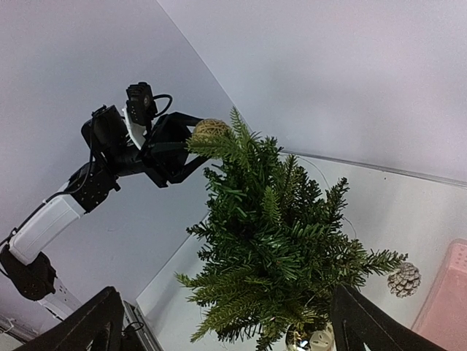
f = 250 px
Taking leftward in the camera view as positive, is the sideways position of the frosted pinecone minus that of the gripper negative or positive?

negative

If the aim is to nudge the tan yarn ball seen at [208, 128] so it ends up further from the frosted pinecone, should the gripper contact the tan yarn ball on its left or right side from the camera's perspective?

right

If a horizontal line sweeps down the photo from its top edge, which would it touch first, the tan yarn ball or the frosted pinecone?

the tan yarn ball

